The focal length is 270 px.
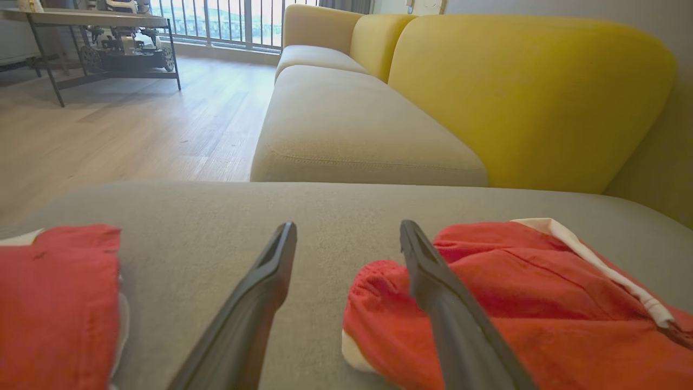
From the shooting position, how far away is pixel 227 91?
2.085 m

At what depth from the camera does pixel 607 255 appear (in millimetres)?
316

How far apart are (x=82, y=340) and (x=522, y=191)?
56.7cm

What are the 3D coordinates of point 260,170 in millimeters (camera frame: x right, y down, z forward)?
(-185, -77, 561)

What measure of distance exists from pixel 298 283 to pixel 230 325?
16.1 cm

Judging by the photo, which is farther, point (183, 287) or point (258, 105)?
point (258, 105)

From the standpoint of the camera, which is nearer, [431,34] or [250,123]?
[431,34]

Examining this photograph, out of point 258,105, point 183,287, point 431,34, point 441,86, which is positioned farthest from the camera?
point 258,105

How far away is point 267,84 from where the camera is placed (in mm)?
2426

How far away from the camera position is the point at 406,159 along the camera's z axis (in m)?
0.588

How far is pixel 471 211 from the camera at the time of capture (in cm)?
36.4

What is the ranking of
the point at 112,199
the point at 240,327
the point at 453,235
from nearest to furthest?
the point at 240,327
the point at 453,235
the point at 112,199

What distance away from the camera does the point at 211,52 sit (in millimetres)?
3162

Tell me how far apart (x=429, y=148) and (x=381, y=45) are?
1256mm

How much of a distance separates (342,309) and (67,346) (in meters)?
0.164

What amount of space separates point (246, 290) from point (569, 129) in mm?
726

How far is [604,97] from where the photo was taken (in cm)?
52.0

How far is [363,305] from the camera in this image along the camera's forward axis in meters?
0.175

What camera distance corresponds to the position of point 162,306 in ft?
0.633

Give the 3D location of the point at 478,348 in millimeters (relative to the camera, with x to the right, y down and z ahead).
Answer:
(31, 33, 62)

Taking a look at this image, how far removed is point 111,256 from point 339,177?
0.415 meters

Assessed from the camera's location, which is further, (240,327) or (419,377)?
(419,377)

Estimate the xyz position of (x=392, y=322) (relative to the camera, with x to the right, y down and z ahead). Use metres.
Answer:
(0.029, 0.076, 0.172)
